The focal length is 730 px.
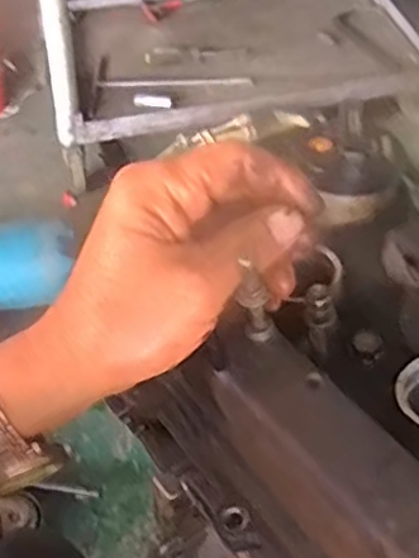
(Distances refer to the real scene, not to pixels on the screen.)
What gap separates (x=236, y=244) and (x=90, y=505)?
0.714 m

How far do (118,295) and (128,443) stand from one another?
28.13 inches

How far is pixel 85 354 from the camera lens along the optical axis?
0.281 metres

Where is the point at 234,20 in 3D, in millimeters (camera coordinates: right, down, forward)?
(38, -467, 1442)

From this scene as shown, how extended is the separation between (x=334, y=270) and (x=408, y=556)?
14.5 centimetres

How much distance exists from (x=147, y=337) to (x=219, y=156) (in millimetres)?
74

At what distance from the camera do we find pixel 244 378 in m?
0.309

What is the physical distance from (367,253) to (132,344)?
0.168 metres

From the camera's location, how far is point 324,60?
1.390 metres

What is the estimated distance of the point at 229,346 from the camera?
0.310m

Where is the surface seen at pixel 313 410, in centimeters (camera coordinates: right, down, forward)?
(4.0, 5.3, 29.5)

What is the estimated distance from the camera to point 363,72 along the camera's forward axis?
4.536 feet

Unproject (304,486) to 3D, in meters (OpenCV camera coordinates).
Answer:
(0.038, 0.084, 0.296)

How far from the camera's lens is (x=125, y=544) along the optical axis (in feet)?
2.838

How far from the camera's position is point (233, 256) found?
0.929 feet

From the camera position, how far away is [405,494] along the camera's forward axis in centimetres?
26.6

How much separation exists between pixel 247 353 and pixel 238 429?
0.036 meters

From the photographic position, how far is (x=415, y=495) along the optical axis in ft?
0.869
